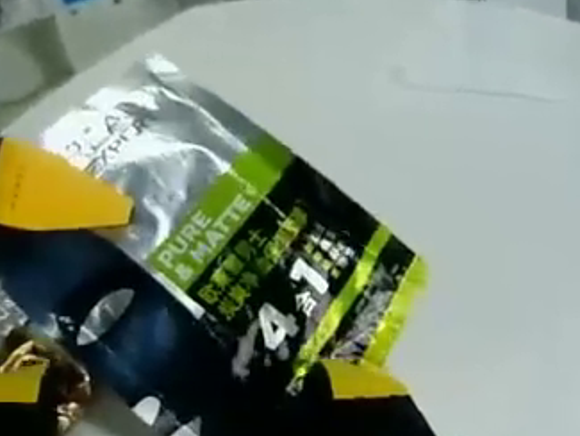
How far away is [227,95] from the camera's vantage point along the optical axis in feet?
0.925

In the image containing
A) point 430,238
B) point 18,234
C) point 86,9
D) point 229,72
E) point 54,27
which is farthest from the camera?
point 54,27

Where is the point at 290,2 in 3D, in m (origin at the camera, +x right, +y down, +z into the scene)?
(0.022, -0.400, 0.635)

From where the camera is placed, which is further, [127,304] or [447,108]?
[447,108]

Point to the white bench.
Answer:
[550, 167]

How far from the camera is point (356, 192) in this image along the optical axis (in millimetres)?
179

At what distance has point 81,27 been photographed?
6.585 ft

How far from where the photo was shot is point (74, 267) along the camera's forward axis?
98 millimetres

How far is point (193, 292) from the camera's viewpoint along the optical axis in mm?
109

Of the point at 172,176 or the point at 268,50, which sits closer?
the point at 172,176

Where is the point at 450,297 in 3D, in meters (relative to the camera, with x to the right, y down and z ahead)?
(0.061, 0.029, 0.130)

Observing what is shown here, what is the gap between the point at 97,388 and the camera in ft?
0.341

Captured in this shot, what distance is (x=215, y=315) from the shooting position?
4.28 inches

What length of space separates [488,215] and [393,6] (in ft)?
1.731

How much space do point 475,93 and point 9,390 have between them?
32.4 centimetres

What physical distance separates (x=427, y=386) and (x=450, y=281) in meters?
0.044

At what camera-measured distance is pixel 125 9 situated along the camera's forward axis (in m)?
1.893
